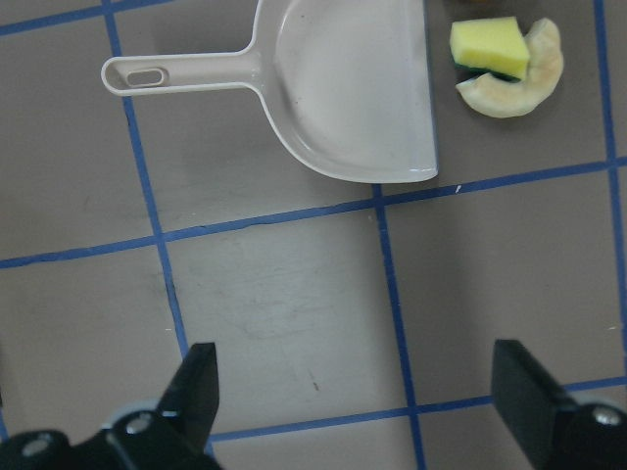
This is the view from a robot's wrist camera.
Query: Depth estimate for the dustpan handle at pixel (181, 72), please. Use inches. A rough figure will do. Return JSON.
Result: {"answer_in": 15}
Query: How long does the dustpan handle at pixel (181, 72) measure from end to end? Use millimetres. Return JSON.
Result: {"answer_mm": 131}
